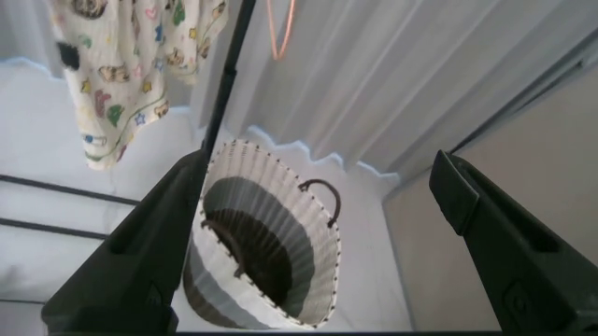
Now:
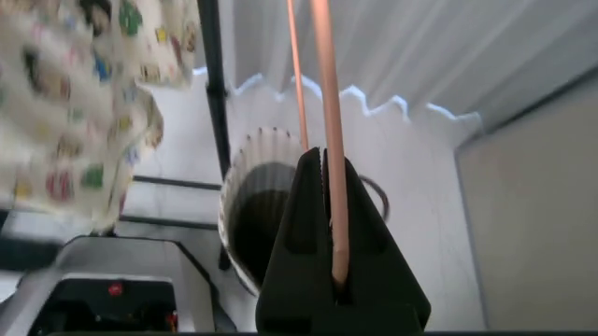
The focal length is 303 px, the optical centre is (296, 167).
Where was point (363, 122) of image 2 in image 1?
[308, 170]
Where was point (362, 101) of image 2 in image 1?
[306, 153]
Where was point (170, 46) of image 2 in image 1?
[195, 45]
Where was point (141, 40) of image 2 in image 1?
[180, 30]
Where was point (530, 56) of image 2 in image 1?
[429, 126]
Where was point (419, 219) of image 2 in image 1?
[356, 254]
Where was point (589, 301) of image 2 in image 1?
[490, 303]
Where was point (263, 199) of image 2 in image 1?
[222, 218]
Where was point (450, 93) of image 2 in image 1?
[376, 153]
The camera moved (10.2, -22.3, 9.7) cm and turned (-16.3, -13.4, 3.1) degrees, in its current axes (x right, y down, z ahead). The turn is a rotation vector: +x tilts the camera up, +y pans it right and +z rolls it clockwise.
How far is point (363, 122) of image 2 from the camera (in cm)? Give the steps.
Same point in image 1: (308, 170)
Lens distortion: small
Corrected for the turn = (308, 170) rotated by (16.3, 13.4, -3.1) degrees = (381, 77)
Disparity in y = 77 - 122 = -45 px
Pixels from centre = 77 - 167 = -90 px
Depth = (focal length · move down - pixels from centre · move ahead) / disparity = (303 · (-22.3) - (-90) · 9.7) / (-45) = (-6756.9 - (-873)) / (-45) = -5883.9 / (-45) = 130.8 cm
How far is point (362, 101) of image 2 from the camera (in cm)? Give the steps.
Same point in image 1: (306, 153)
Lens distortion: small
Corrected for the turn = (306, 153) rotated by (16.3, 13.4, -3.1) degrees = (379, 58)
Disparity in y = 58 - 101 = -43 px
Pixels from centre = 58 - 167 = -109 px
Depth = (focal length · move down - pixels from centre · move ahead) / disparity = (303 · (-22.3) - (-109) · 9.7) / (-43) = (-6756.9 - (-1057.3)) / (-43) = -5699.6 / (-43) = 132.5 cm
